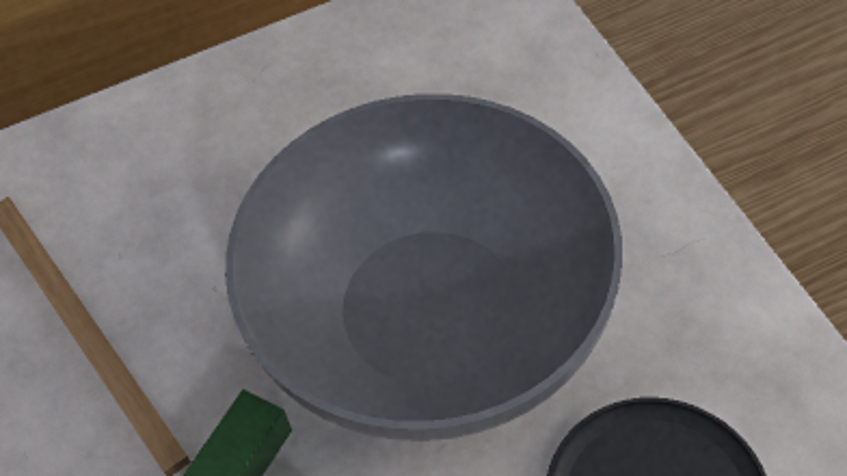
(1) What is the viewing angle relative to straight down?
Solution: Approximately 34°
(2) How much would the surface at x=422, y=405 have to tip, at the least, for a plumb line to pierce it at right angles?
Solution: Approximately 32°
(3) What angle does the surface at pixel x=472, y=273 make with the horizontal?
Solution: Approximately 0°
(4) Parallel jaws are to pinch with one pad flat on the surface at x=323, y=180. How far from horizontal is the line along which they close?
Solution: Approximately 35°
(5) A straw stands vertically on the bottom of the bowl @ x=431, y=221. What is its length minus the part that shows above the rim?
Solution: Approximately 7.4 cm
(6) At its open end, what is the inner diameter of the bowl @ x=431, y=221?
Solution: Approximately 23.8 cm
